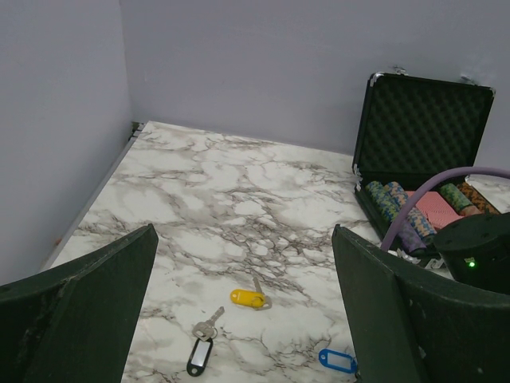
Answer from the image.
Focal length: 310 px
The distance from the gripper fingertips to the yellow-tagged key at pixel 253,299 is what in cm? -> 31.5 cm
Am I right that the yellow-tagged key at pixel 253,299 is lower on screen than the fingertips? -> yes
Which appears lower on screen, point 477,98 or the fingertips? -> the fingertips
